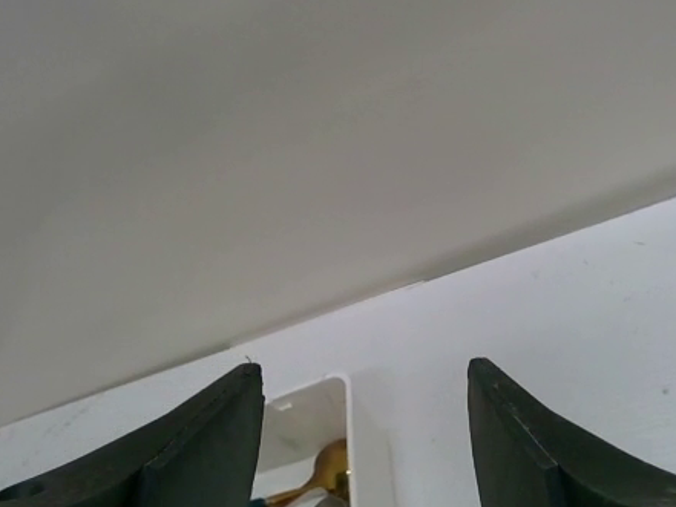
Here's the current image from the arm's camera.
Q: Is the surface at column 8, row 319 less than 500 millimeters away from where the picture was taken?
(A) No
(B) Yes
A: (A) No
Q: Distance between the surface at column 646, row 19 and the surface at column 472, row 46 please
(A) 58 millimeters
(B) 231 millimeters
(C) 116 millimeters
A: (C) 116 millimeters
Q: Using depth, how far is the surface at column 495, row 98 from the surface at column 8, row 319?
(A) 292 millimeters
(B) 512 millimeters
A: (B) 512 millimeters
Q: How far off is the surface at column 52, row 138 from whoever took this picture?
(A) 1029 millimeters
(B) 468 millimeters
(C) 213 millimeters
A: (B) 468 millimeters
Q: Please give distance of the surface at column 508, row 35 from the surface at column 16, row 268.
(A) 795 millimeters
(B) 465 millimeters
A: (B) 465 millimeters
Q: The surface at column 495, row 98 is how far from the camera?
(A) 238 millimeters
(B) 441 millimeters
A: (B) 441 millimeters
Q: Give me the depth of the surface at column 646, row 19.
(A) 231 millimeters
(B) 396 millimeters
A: (B) 396 millimeters
